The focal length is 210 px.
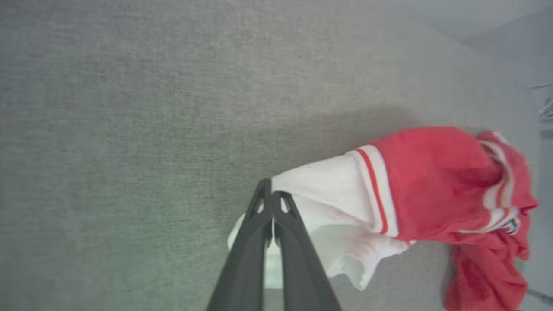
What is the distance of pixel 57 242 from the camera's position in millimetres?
118

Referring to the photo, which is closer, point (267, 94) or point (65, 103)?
point (65, 103)

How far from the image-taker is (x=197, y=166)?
15.3 centimetres

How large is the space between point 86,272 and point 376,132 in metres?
0.27

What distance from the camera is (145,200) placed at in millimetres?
138

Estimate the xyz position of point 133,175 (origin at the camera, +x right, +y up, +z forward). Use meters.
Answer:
(-0.091, -0.016, 0.136)

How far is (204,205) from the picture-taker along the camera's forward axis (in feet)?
0.50

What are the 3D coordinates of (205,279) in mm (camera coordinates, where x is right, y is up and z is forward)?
(-49, -92, 151)

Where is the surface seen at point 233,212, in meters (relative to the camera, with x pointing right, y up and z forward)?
(-0.032, -0.047, 0.161)

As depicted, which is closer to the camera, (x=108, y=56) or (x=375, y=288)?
(x=108, y=56)

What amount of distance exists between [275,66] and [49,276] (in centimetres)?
20.8

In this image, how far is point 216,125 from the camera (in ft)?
0.53

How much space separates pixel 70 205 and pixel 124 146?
0.04m

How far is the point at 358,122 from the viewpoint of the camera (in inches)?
8.73

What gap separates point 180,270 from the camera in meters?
0.14

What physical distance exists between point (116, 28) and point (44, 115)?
7.1cm

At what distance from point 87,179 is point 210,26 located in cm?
13.6

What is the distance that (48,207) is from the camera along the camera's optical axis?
118 mm

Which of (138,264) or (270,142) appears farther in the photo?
(270,142)

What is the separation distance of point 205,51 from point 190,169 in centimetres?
8.9

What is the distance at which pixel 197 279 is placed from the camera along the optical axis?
0.487ft
